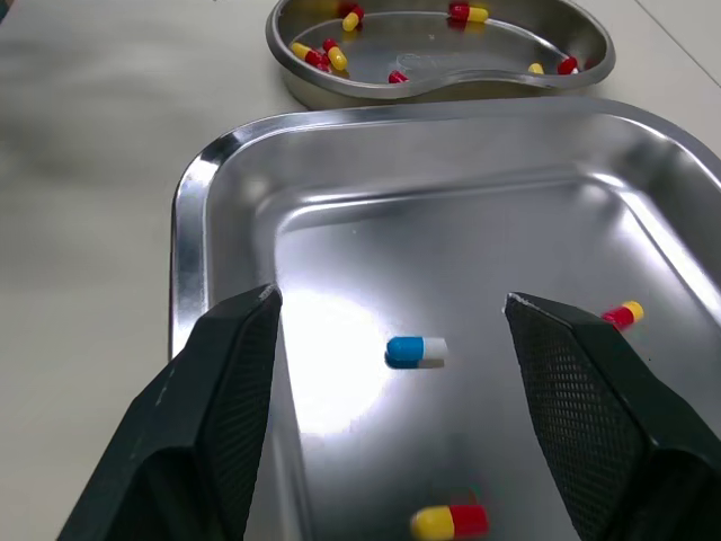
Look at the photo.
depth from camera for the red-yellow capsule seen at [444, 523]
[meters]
0.115
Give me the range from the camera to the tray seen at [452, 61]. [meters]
0.272
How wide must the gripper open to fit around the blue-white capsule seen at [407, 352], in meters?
0.011
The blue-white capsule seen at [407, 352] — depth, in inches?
5.7
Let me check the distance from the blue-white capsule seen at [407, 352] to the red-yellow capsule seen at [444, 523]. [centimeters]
5.0
